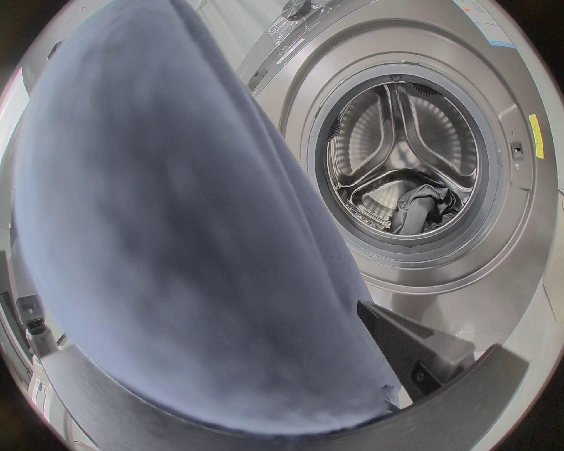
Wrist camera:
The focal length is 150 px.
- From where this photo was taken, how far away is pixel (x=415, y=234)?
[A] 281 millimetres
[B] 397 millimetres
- A
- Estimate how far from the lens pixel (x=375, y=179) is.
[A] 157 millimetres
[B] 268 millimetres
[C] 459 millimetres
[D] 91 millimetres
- C
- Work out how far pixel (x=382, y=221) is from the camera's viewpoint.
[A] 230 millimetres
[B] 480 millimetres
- B
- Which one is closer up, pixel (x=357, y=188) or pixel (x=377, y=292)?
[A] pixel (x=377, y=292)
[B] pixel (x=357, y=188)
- A
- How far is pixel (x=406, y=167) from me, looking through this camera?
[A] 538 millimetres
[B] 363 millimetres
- B
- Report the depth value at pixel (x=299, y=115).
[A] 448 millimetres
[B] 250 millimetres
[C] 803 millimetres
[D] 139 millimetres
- B
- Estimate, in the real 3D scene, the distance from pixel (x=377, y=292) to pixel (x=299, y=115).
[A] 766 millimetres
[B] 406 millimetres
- B
